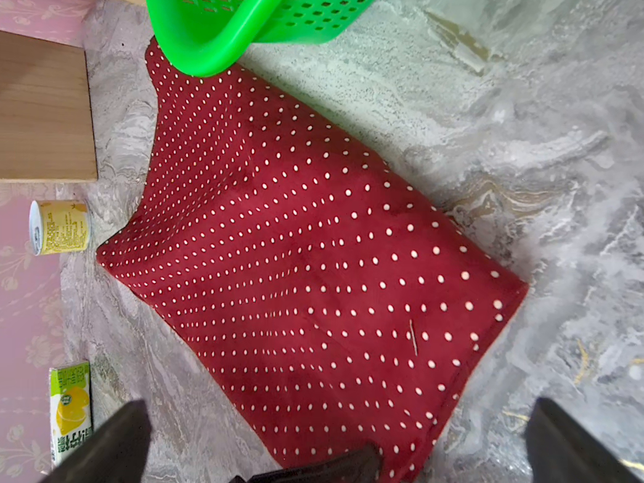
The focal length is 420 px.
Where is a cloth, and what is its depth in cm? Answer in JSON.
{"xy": [328, 294], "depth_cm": 26.1}
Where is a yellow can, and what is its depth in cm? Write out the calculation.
Position in the image: (57, 217)
Opposite edges: (59, 201), (59, 252)
Size in the image = 252 - 201 = 51 px
Real size ≈ 7.0 cm
Distance from the camera = focal length * real size / size in the image = 420 * 7.0 / 51 = 57.6 cm
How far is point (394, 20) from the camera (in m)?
0.250
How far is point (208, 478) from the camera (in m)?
0.391
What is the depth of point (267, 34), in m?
0.226
